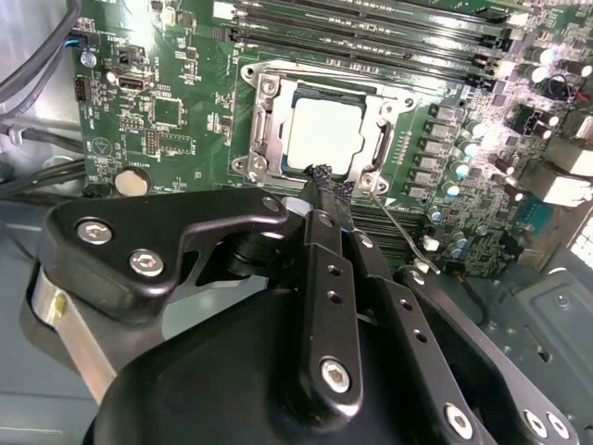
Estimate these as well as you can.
Along the camera's viewing axis, the point at (x=99, y=378) is 6 cm out.
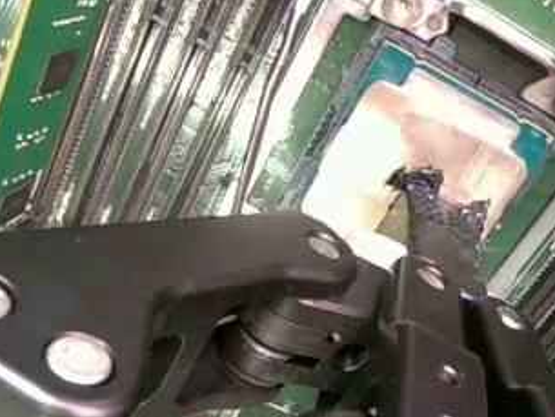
Along the camera's viewing axis, the point at (x=535, y=350) is 12 cm out.
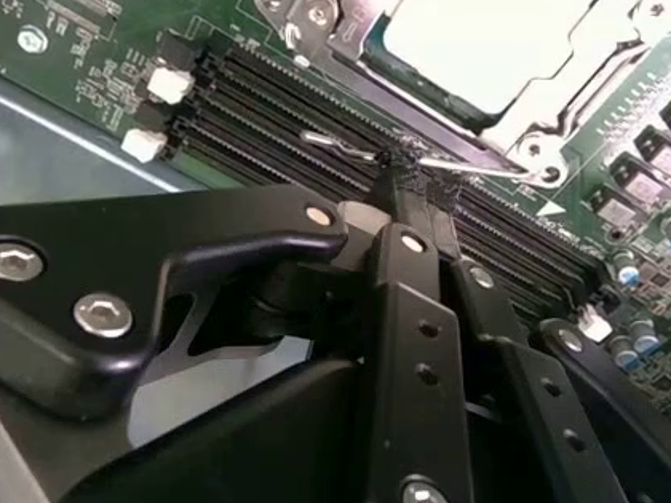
Along the camera's viewing axis, the point at (x=440, y=238) is 13 cm out.
